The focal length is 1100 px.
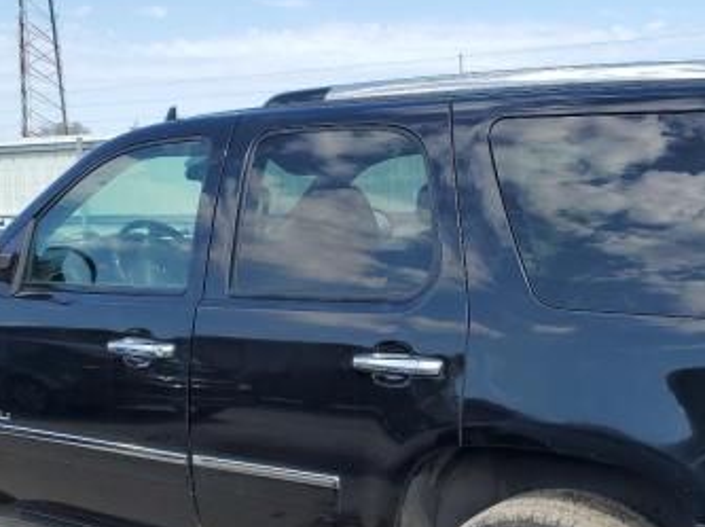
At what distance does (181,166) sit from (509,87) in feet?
4.09

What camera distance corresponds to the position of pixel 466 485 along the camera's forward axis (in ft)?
9.93

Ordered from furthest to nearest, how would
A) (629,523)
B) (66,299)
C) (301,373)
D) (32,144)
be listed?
(32,144)
(66,299)
(301,373)
(629,523)

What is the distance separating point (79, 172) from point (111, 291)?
1.67 feet

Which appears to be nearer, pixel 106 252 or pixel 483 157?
pixel 483 157

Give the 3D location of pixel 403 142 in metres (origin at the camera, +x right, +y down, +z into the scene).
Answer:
(0.15, -0.35, 3.23)

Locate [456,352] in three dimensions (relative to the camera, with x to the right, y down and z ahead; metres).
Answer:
(0.28, 0.24, 2.89)

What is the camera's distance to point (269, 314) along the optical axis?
332cm

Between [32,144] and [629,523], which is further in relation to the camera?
[32,144]

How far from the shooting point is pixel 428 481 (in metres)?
3.04

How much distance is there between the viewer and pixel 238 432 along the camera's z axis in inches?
132

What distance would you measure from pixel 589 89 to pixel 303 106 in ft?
3.26

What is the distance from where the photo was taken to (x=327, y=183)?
3.41 meters

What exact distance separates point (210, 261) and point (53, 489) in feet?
3.61

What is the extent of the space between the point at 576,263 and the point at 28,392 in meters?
2.12

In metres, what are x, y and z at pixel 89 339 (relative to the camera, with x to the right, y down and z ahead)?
(-0.87, 0.26, 3.76)

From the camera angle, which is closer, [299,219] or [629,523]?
[629,523]

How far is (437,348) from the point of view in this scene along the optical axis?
2926mm

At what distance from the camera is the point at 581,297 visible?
275cm

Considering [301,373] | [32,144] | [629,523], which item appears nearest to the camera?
[629,523]

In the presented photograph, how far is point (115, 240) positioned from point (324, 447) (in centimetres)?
129

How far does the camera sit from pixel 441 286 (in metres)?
2.99

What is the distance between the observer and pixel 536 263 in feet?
9.37
